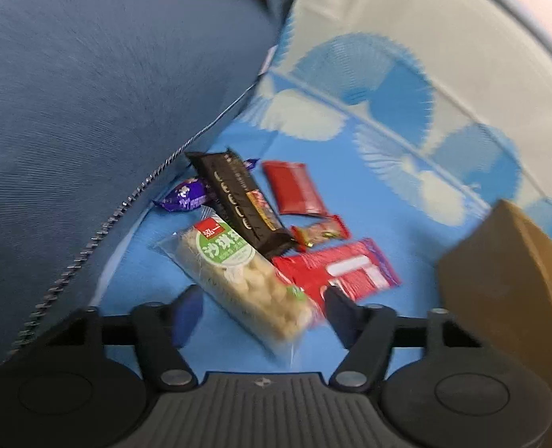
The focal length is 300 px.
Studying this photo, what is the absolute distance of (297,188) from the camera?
0.32 m

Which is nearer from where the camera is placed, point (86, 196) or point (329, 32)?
point (86, 196)

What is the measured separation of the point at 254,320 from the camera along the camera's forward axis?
18.9cm

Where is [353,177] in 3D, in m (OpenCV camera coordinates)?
(0.113, -0.067, 0.417)

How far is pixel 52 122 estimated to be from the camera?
0.290ft

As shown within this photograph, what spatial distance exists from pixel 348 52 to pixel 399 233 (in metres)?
0.32

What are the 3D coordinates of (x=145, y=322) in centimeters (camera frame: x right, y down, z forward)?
(-4.2, 3.2, 8.6)

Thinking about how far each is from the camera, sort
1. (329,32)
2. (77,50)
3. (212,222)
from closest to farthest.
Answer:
(77,50), (212,222), (329,32)

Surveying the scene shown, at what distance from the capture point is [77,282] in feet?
0.47

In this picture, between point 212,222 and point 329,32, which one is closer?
point 212,222

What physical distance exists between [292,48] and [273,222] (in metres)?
0.35

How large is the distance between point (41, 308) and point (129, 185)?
9.8cm

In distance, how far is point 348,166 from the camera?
17.09 inches

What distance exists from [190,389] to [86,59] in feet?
0.45

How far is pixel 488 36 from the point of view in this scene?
37.8 centimetres

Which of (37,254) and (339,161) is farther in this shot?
(339,161)

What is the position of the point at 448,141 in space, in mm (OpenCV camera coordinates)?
(336, -160, 492)

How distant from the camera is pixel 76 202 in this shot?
0.400 feet

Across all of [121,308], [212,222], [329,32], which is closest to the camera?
[121,308]

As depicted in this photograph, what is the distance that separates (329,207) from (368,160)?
18.6 centimetres

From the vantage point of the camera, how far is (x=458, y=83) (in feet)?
1.44

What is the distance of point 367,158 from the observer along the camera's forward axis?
1.573ft

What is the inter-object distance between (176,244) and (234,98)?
231mm
